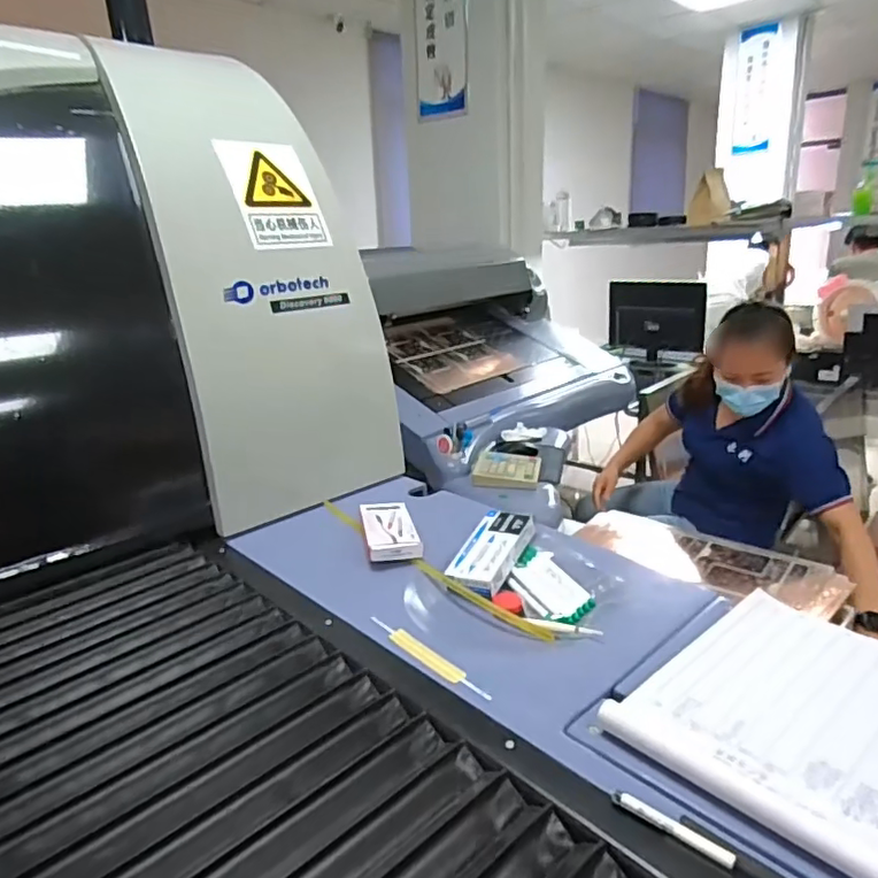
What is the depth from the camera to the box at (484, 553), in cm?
87.9
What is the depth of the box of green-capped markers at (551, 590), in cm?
82.6
